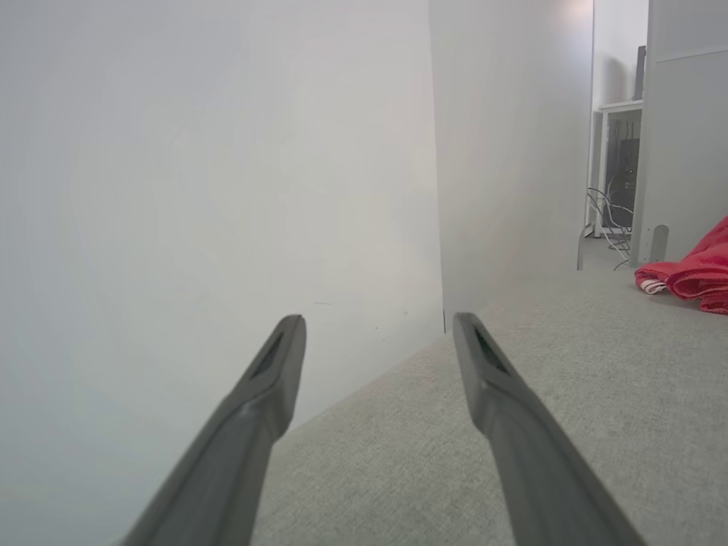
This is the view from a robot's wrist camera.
1. Estimate the distance between the camera and the point at [233, 472]. In mm, please. Answer in a sentence.
In camera coordinates, the point at [233, 472] has a depth of 64mm.
2. The white wall panel at [166, 189] is less than 730mm from camera, true? Yes or no?
yes
